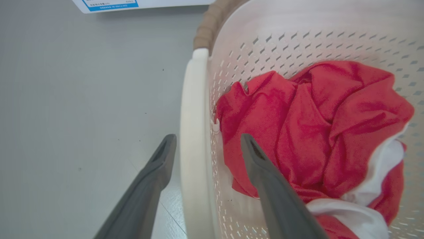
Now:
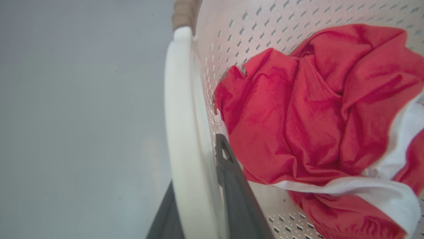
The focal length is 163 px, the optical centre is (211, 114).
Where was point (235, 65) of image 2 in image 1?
[239, 81]
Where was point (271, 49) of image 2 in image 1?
[274, 72]
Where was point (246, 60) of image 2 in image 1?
[250, 79]
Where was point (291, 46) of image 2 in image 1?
[293, 71]
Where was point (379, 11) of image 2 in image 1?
[373, 53]
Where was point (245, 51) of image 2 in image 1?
[250, 71]
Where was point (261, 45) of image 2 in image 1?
[265, 67]
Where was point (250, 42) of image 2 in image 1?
[256, 63]
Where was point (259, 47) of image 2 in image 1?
[263, 68]
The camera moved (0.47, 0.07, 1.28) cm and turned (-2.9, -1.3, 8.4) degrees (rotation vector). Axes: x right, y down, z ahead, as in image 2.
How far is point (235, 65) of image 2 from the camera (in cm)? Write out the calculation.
Match in image 1: (239, 81)
Lens distortion: small
With the camera's turn undone = (239, 81) rotated by (2.9, 1.3, -8.4) degrees = (237, 68)
Shift in y = 68 − 65 = 3 px, too small to triangulate
Estimated depth ≈ 17.6 cm
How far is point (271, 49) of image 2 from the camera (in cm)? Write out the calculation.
Match in image 1: (274, 72)
Lens distortion: small
With the camera's turn undone = (274, 72) rotated by (2.9, 1.3, -8.4) degrees = (272, 53)
Shift in y = 53 − 49 = 4 px, too small to triangulate
Estimated depth ≈ 17.2 cm
